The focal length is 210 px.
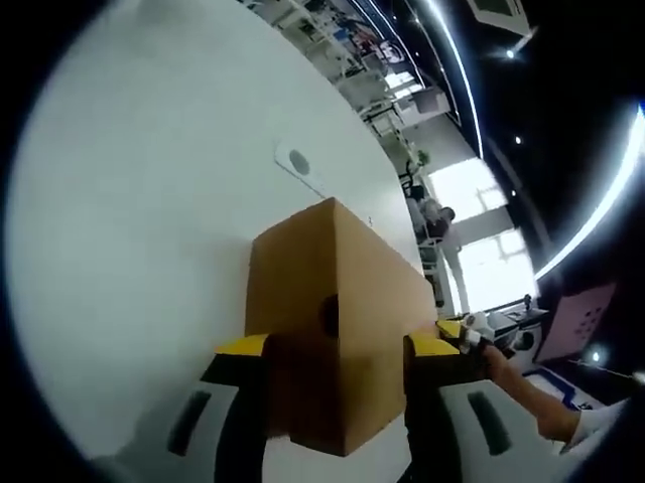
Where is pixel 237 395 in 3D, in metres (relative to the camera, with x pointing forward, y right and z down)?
(0.057, -0.036, 0.057)

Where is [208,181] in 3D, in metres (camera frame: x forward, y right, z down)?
(0.169, -0.120, -0.059)

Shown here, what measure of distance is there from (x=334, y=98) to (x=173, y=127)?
0.63m

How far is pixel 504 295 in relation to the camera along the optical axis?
11.566ft

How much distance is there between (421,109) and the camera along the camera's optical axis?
9.071 ft

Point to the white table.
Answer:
(141, 231)

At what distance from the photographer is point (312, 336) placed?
111 millimetres

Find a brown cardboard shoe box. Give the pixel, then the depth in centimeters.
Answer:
(302, 291), 12.9 centimeters

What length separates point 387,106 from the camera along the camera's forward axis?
2911 millimetres

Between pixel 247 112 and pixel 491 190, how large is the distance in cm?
610.7

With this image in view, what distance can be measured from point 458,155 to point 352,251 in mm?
6452

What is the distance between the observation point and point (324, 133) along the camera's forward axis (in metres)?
0.43

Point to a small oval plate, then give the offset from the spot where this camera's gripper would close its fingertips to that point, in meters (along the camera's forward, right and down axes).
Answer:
(296, 163), offset (0.176, -0.055, -0.172)

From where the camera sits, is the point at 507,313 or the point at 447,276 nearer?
the point at 507,313

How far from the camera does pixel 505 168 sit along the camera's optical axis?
349.3 cm

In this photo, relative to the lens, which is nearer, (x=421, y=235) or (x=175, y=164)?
(x=175, y=164)

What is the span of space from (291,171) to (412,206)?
317.7 cm

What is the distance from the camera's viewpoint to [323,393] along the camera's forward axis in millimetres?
92

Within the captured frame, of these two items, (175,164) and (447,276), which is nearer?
(175,164)

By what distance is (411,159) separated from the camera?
366.6 cm
